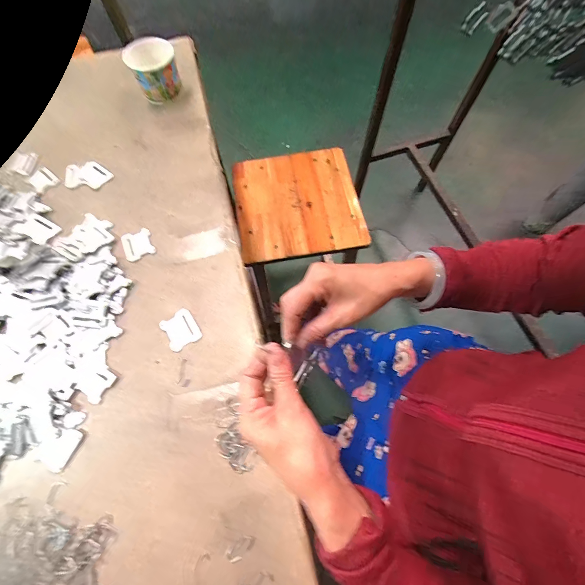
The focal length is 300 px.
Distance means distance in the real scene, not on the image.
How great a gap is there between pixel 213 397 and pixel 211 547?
164 mm

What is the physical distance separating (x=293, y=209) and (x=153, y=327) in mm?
420

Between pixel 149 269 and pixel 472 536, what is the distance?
1.698 ft

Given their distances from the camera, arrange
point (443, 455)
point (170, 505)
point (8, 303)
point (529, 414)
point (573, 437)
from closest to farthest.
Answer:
point (573, 437) → point (529, 414) → point (443, 455) → point (170, 505) → point (8, 303)

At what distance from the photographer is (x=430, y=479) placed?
31.8cm

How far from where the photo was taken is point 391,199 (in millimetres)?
1446

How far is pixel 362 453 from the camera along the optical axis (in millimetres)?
477

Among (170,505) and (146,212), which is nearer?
(170,505)

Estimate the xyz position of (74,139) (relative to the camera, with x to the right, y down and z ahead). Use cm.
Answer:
(-42.2, -29.6, 58.2)

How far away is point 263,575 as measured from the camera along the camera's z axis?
33.6cm

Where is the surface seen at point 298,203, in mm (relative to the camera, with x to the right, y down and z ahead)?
(15, -213, 721)

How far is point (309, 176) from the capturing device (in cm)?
73.4

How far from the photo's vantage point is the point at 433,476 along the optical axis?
31.7cm

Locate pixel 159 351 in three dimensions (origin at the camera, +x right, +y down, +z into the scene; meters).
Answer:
(-0.191, 0.085, 0.432)

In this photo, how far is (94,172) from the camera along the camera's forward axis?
553 millimetres

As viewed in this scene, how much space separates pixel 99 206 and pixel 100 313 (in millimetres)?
209

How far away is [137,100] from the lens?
615 mm

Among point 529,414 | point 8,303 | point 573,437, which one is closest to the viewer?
point 573,437

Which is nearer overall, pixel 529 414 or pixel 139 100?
pixel 529 414

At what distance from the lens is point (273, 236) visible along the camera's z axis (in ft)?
2.244

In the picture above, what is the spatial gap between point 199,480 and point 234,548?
0.083 m

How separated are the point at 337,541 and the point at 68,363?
41.1 centimetres

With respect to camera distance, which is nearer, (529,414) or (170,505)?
(529,414)
